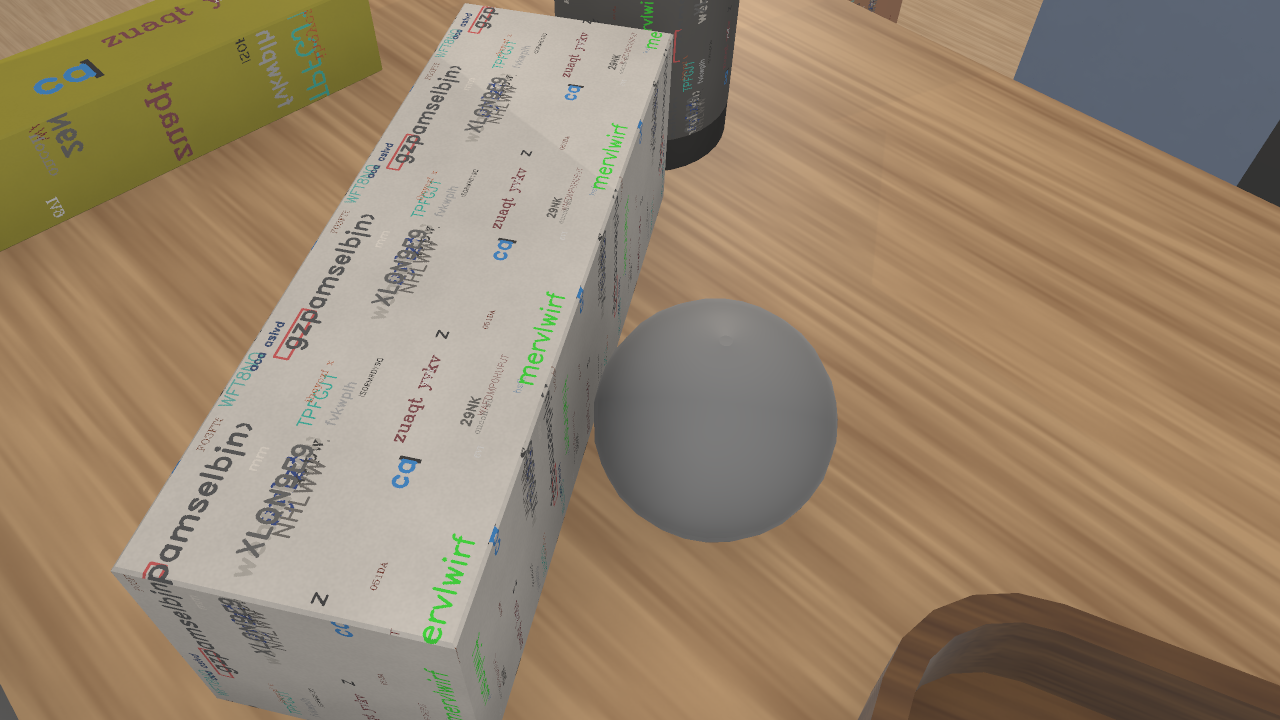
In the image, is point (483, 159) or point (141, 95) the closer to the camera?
point (483, 159)

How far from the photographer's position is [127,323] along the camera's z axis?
328 millimetres

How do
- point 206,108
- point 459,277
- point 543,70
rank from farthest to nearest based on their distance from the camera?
point 206,108
point 543,70
point 459,277

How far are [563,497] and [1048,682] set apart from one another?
0.137m

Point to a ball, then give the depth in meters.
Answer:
[715,420], 0.235 meters

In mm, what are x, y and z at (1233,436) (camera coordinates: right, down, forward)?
(190, 24, 312)

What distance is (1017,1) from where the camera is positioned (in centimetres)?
189.8

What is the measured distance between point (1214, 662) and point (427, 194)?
0.228 m

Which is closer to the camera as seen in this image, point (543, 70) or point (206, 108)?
point (543, 70)

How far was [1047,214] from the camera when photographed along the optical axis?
377 millimetres

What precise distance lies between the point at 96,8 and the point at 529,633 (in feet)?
6.384

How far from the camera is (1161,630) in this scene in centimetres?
26.9

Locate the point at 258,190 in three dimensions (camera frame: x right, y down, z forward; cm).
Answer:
(-14.6, -6.5, 37.2)

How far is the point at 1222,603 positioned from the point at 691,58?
241mm

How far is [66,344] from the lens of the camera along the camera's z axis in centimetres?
32.2

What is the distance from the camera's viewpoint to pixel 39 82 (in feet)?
1.129

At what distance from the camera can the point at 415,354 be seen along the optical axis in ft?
0.759

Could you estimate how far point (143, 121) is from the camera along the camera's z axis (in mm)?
357
